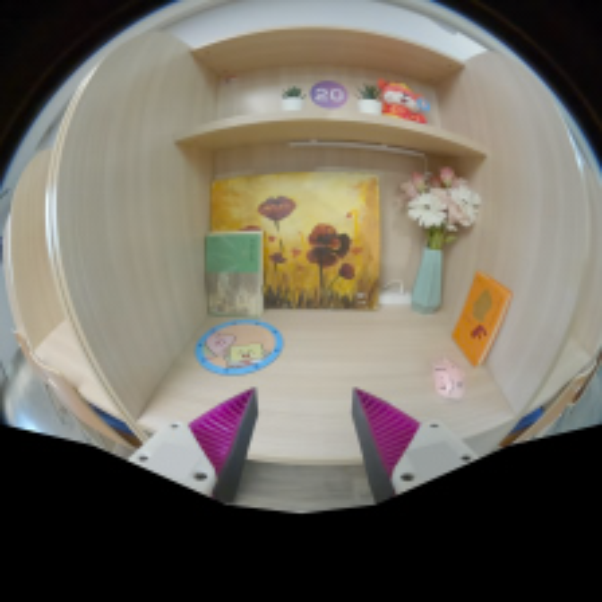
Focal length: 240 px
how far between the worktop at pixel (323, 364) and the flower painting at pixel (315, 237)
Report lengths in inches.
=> 13.6 in
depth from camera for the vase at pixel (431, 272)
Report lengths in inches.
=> 22.9 in
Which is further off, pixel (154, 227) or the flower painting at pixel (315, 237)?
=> The flower painting at pixel (315, 237)
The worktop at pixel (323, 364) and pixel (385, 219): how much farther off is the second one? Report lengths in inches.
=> 7.3 in
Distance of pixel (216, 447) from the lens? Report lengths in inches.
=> 3.2 in
